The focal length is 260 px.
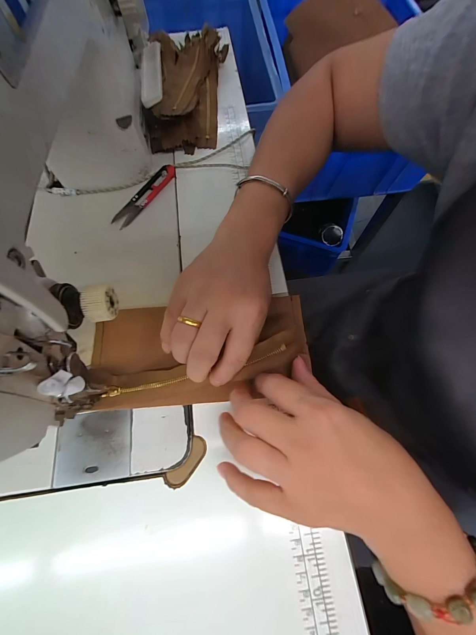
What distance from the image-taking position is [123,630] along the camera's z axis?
0.362m

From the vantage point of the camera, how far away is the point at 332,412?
0.551ft

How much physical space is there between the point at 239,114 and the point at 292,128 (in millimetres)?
208

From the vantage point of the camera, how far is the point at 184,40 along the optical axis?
41.7 centimetres

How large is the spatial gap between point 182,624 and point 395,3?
1.402 meters

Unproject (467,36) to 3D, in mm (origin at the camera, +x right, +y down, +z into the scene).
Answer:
(158, -193, 180)

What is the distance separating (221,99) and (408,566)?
553 mm

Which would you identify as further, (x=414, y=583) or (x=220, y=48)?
(x=220, y=48)

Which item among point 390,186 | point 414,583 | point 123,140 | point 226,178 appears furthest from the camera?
point 390,186

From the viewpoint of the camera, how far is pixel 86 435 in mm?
231

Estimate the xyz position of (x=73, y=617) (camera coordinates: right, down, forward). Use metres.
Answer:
(-0.226, 0.413, 0.359)

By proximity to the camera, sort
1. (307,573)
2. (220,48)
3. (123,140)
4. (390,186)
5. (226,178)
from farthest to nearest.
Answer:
(390,186) > (220,48) > (226,178) > (123,140) > (307,573)

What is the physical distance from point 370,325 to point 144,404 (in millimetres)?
321

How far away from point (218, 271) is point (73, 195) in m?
0.257

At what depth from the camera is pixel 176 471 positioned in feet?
0.729

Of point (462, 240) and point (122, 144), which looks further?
point (122, 144)

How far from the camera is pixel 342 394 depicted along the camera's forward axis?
0.348 m

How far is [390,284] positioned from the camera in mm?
414

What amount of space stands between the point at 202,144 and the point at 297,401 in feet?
1.157

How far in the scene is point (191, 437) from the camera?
9.14 inches

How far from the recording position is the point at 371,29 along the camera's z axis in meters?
0.698

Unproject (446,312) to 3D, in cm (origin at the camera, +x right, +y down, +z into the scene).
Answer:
(17.0, -0.4, 21.3)

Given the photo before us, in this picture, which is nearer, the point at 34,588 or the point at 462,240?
the point at 462,240
